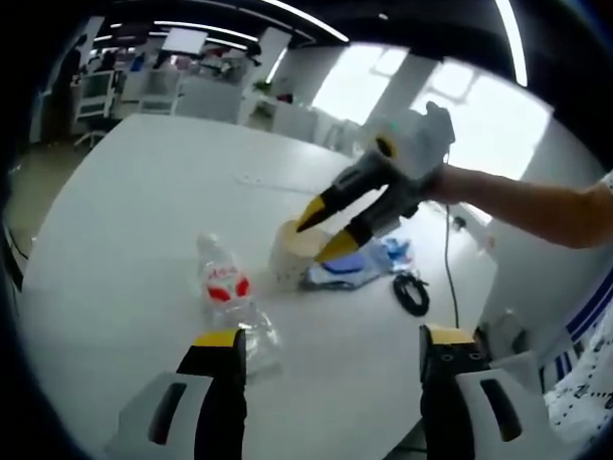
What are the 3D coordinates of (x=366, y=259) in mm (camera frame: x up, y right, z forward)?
(-62, 125, 433)

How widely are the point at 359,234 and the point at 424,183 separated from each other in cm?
8.9

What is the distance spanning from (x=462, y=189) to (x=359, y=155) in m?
1.715

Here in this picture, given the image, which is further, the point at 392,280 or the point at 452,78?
the point at 452,78

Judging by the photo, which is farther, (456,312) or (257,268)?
(456,312)

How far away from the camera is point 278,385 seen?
0.608 ft

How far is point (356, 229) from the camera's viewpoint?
0.704 feet

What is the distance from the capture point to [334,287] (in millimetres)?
345

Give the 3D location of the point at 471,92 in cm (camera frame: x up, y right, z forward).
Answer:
(176.5, 198.1, 162.1)

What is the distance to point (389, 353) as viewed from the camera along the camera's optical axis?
27.2 centimetres

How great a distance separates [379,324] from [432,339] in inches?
10.30

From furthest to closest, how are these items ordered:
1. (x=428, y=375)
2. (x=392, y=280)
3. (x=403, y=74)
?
(x=403, y=74) → (x=392, y=280) → (x=428, y=375)

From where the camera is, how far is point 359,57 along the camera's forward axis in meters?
3.029

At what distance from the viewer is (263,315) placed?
0.249 m

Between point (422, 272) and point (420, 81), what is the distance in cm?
308.1

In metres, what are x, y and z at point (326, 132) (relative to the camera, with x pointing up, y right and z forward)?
(1.687, 0.308, 3.385)

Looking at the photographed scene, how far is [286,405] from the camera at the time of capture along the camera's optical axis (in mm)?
168

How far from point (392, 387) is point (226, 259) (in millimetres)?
280

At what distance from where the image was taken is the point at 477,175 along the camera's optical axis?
0.207 metres

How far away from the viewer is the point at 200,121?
0.775m

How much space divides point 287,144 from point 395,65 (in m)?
3.096

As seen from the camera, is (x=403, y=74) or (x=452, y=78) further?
(x=403, y=74)

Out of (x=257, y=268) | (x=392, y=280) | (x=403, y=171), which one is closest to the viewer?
(x=403, y=171)
